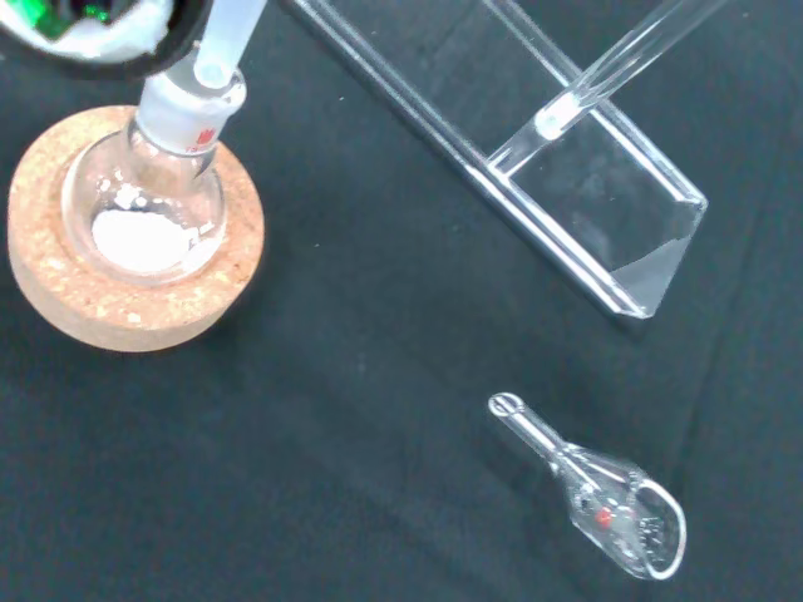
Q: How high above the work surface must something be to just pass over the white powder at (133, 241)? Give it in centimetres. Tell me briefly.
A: Its top is 4.3 cm up.
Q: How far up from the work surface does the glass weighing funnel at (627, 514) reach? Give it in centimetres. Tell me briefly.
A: It's 3.0 cm tall.
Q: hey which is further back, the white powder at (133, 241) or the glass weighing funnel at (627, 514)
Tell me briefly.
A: The glass weighing funnel, I'd say.
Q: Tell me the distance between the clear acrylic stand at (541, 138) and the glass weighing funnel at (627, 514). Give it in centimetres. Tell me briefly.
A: Estimated: 18.7 cm.
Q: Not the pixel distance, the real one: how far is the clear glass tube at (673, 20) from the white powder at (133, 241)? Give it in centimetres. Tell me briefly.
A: approx 23.5 cm
